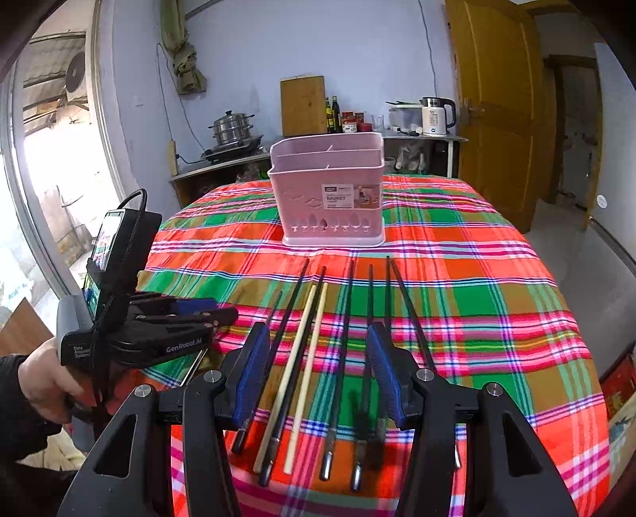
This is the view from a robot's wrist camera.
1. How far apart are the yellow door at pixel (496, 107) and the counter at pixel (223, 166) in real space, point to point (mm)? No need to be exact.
approx. 1782mm
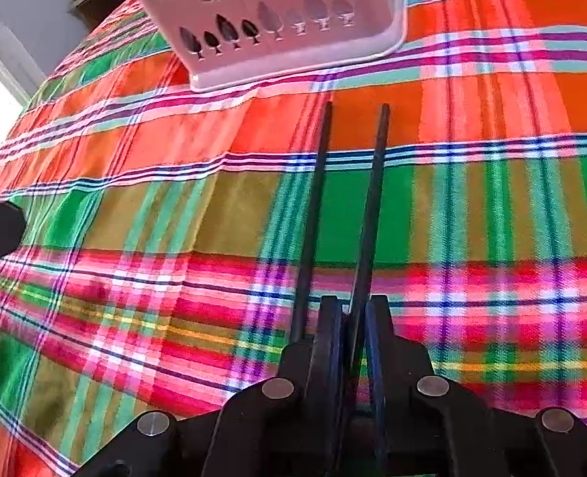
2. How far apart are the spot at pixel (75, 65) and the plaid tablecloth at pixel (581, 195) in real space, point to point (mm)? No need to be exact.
approx. 538mm
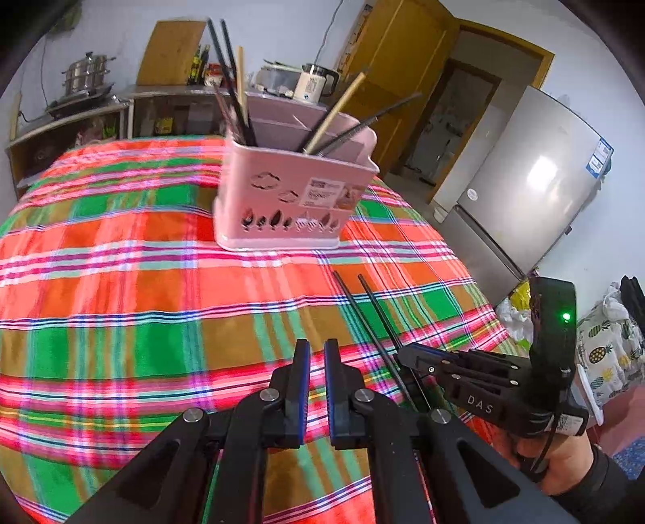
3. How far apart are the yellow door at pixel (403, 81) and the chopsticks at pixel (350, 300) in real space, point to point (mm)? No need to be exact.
approx. 1857mm
